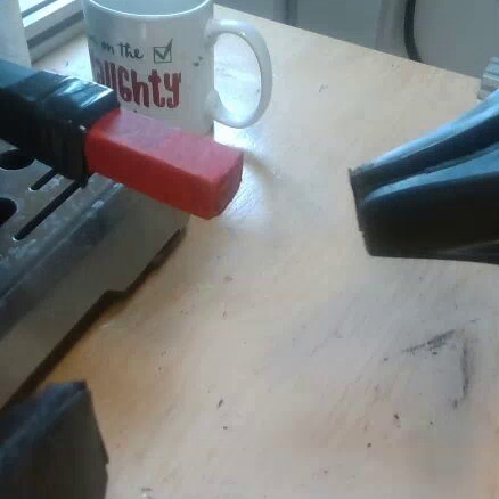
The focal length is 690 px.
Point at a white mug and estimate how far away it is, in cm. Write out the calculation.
Location: (154, 31)
Edge pixels: (90, 54), (268, 54)
Apparent size = 268 − 90 = 178 px
Actual size ≈ 11.2 cm
Depth = focal length × actual size / apparent size = 690 × 11.2 / 178 = 43.4 cm
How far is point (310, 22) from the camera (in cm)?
152.6
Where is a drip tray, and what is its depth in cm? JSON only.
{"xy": [38, 244], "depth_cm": 31.5}
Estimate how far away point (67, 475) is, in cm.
10.6
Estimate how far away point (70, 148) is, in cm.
22.9
